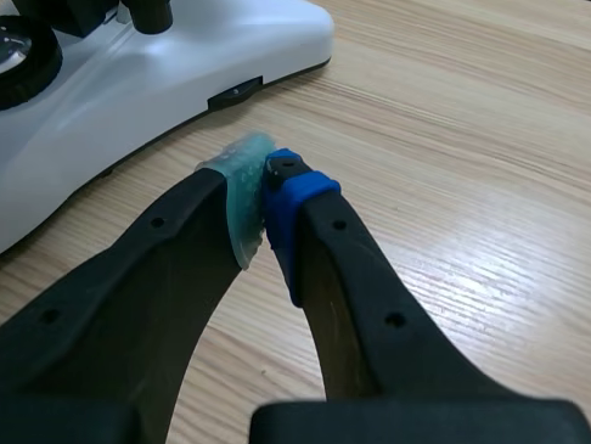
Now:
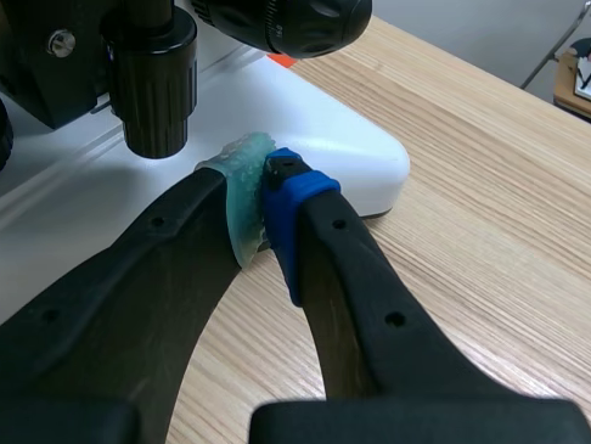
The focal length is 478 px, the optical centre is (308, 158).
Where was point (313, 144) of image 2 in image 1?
[258, 21]
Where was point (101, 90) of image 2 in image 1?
[107, 7]
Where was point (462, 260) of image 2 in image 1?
[389, 85]
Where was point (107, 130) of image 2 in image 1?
[117, 34]
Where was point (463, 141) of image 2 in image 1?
[380, 6]
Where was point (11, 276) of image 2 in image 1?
[87, 131]
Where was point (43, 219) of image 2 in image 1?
[95, 93]
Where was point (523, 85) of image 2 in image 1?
out of view
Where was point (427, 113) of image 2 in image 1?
out of view
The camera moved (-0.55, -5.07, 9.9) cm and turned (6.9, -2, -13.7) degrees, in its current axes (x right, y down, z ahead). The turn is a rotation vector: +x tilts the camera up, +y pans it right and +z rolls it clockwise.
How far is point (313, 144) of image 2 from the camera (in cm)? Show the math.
Match in image 1: (258, 21)
Lens distortion: small
Without the rotation = (258, 21) rotated by (-6.9, 2, 13.7) degrees = (302, 76)
Shift in y = 76 - 144 = -68 px
Pixels from centre = 76 - 158 = -82 px
Depth = (focal length * move down - pixels from centre * move ahead) / shift = (478 * (-5.07) - (-82) * 9.9) / (-68) = (-2423.46 - (-811.8)) / (-68) = -1611.66 / (-68) = 23.7 cm
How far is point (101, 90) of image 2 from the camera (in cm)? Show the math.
Match in image 1: (107, 7)
Lens distortion: small
Without the rotation = (107, 7) rotated by (-6.9, 2, 13.7) degrees = (165, 30)
Shift in x = 165 - 101 = 64 px
Pixels from centre = 165 - 308 = -143 px
Depth = (focal length * move right - pixels from centre * move ahead) / shift = (478 * (-0.55) - (-143) * 9.9) / 64 = (-262.9 - (-1415.7)) / 64 = 1152.8 / 64 = 18.0 cm
